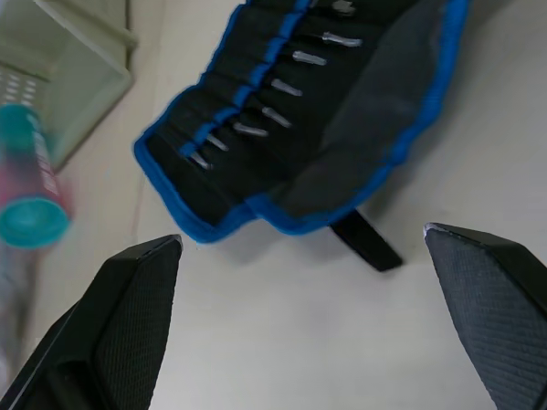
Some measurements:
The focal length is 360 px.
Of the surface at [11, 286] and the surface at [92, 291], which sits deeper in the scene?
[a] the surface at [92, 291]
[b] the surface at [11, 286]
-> b
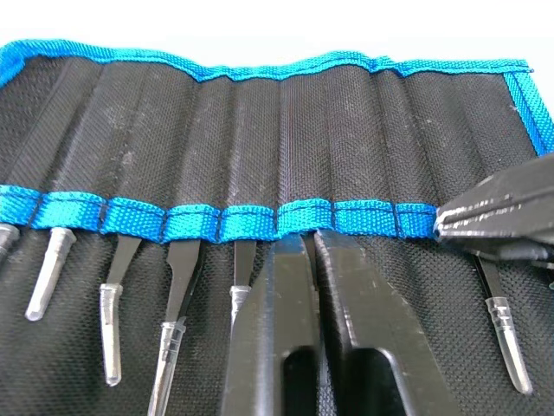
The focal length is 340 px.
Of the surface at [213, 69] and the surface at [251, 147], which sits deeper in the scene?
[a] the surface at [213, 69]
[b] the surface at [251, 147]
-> a
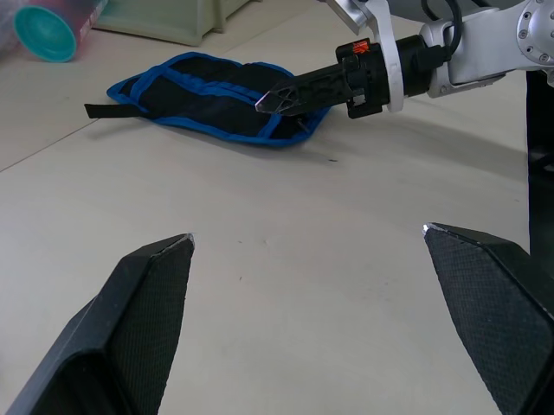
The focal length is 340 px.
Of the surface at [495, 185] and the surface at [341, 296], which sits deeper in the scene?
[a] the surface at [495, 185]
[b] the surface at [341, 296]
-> a
